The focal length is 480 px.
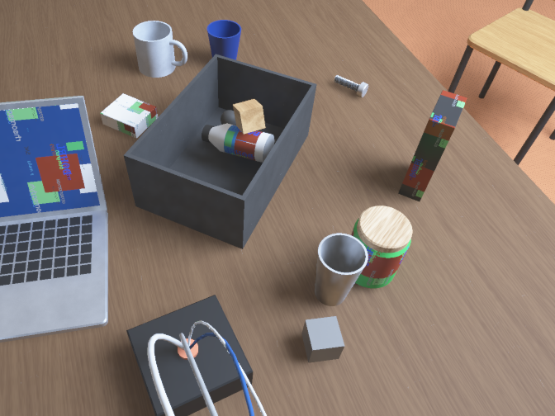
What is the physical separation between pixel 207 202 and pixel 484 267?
0.45 m

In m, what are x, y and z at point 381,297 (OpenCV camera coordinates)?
(0.154, 0.134, 0.724)

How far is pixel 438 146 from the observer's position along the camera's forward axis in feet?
2.48

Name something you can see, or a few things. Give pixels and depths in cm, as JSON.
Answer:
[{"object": "block", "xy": [322, 339], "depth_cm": 62.8}, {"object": "cup", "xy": [342, 260], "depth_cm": 69.6}]

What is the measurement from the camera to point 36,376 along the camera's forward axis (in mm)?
605

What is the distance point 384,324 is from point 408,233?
0.14 meters

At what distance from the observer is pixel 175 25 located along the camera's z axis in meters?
1.16

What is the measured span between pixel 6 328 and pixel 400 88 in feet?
2.87

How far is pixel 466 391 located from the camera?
64.5 cm

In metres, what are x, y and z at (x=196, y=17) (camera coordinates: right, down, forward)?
(-0.204, -0.477, 1.190)

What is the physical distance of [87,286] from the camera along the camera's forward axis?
2.234 ft

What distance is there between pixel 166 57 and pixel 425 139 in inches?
22.25

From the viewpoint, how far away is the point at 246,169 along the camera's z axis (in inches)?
34.08

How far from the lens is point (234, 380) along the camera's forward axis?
0.58 metres

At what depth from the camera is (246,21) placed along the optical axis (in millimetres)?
1195
